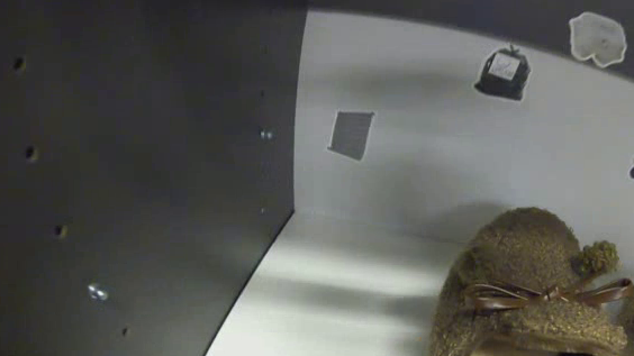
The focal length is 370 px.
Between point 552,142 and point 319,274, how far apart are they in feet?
0.757

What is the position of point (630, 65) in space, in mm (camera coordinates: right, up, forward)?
(220, 110, 182)

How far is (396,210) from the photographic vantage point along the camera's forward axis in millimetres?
326

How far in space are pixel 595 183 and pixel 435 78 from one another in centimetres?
17.5

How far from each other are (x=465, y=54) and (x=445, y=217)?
0.168 m

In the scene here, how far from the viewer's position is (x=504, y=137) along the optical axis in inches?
10.00

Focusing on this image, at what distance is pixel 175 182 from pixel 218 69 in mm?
70

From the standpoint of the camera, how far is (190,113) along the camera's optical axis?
0.570 ft

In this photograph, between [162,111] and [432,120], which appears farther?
[432,120]

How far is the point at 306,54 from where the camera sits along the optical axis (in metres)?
0.275

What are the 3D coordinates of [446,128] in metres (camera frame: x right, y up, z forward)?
(0.100, 0.046, 0.267)

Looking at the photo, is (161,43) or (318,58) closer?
(161,43)

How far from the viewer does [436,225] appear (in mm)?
320

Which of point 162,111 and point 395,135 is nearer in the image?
point 162,111

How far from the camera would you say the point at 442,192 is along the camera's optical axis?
30.0 cm

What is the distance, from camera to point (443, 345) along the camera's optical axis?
0.124 m

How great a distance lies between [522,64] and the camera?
22.0 centimetres

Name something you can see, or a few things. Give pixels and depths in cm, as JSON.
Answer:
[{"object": "shelf", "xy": [305, 339], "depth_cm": 23.5}, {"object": "held shoe", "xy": [524, 306], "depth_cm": 11.5}]
